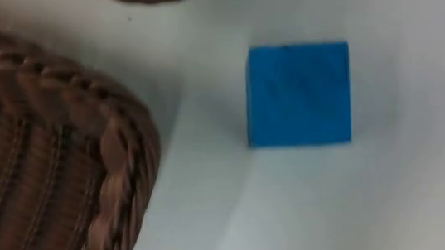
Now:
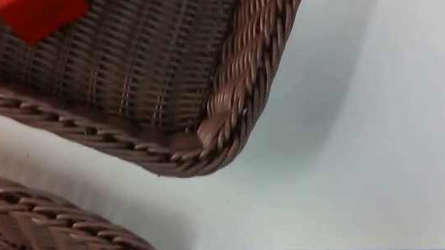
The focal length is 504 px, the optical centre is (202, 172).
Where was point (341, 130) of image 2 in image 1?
out of view
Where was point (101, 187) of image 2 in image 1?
[75, 38]
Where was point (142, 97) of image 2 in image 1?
out of view
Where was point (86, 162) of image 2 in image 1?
[56, 9]
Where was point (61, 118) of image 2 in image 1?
out of view
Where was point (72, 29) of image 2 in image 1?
out of view
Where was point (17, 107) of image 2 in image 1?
out of view
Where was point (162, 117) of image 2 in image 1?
out of view
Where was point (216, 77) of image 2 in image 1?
out of view
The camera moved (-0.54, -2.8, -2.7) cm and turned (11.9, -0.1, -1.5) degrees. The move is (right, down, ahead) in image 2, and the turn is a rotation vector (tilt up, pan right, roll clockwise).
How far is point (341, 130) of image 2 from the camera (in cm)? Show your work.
Match in image 1: out of view, so can't triangulate
Depth by eye ≈ 33.5 cm
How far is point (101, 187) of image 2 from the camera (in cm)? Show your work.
Match in image 1: (75, 38)
Lens distortion: small
Without the rotation = (75, 38) rotated by (-11.9, 0.1, 1.5) degrees = (82, 143)
Disparity in y = 143 - 187 = -44 px
Pixels from centre = 143 - 172 = -29 px
Depth = (focal length × move down - pixels from centre × move ahead) / disparity = (504 × (-2.8) - (-29) × (-2.7)) / (-44) = (-1411.2 - 78.3) / (-44) = -1489.5 / (-44) = 33.9 cm
